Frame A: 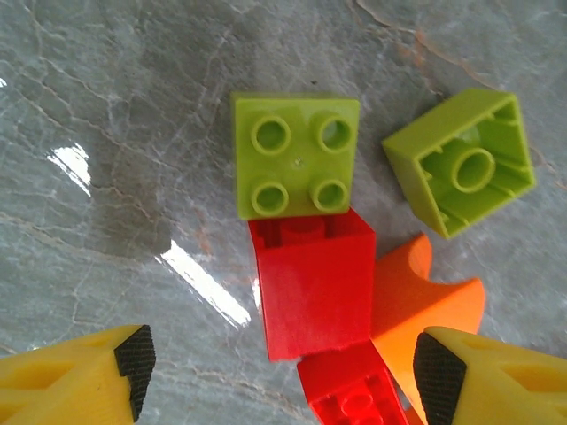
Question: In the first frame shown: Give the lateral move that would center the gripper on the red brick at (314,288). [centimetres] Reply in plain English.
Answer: In the left-right direction, the red brick at (314,288) is displaced from the claw by 0.8 cm to the right.

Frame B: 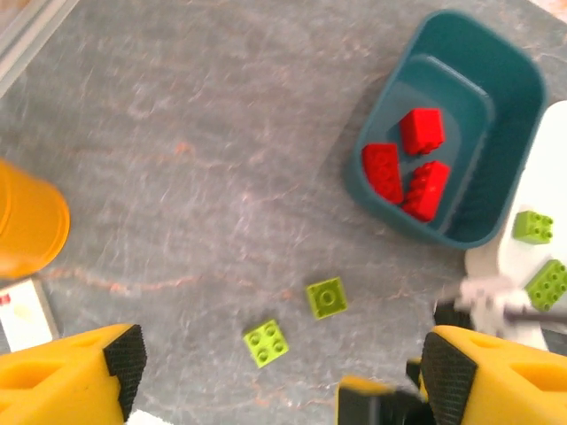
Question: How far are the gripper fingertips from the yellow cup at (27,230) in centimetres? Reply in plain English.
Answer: The distance from the fingertips to the yellow cup at (27,230) is 24.5 cm.

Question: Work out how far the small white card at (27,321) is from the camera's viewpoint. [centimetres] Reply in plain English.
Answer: From the look of it, the small white card at (27,321) is 28.6 cm from the camera.

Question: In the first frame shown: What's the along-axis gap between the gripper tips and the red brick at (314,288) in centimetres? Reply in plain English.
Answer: The fingertips would come level with the red brick at (314,288) after a forward move of 0.6 cm.

